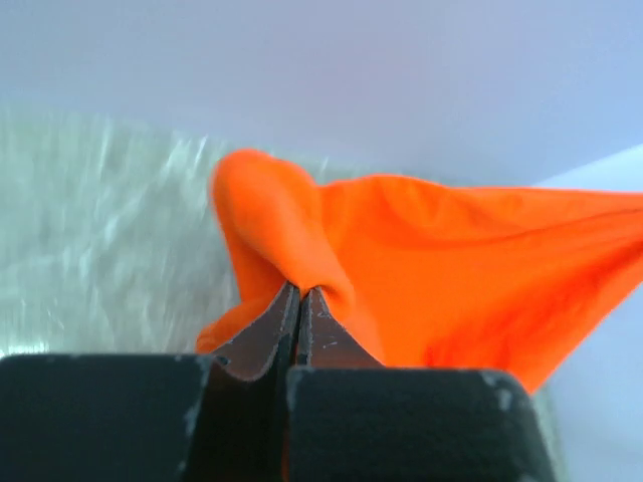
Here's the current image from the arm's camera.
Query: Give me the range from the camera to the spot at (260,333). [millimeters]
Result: 93 mm
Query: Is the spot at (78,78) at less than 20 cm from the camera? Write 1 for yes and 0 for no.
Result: 0
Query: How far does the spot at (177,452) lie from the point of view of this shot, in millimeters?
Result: 31 mm
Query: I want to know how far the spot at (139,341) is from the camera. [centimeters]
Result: 37.6 cm
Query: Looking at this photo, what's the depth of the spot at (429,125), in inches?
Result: 21.1 in
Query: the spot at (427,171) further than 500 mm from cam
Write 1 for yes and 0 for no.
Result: 1
